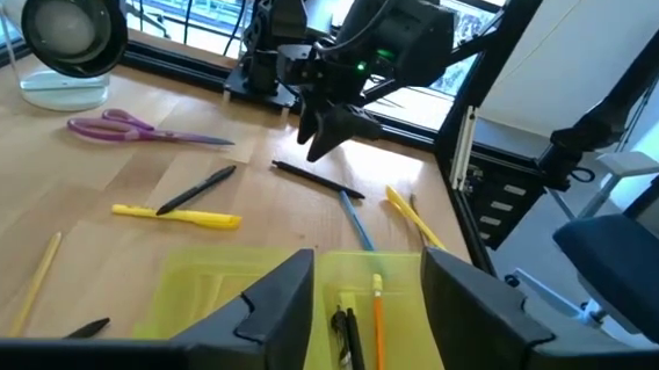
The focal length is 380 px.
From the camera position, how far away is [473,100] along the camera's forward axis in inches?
26.53

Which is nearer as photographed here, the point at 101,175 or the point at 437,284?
the point at 437,284

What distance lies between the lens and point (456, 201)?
0.630 m

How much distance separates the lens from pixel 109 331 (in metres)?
0.302

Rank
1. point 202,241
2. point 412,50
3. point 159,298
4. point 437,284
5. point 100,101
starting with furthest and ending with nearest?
point 100,101
point 202,241
point 412,50
point 159,298
point 437,284

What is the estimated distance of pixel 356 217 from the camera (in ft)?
1.676

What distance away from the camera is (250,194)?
1.616ft

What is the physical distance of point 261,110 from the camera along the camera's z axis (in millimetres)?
685

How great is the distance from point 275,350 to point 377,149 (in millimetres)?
652

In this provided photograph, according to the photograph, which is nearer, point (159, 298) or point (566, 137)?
point (159, 298)

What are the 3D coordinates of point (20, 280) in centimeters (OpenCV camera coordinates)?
(-26.7, 8.2, 31.2)

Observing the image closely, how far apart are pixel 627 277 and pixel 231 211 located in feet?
4.228

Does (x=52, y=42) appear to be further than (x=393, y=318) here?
Yes

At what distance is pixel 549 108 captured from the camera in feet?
10.608

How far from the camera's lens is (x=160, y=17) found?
2899 mm

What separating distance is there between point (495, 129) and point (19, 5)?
3301mm

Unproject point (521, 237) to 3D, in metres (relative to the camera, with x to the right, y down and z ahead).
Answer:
(1.024, 0.279, 2.008)

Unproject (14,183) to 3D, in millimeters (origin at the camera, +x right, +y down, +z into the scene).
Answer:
(-336, -1, 389)

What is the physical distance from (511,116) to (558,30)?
2.373 ft

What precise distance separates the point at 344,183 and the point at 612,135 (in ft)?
1.723

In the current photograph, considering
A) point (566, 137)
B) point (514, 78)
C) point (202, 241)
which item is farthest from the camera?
point (514, 78)

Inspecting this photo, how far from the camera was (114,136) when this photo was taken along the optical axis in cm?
49.1

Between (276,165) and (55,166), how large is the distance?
0.899ft
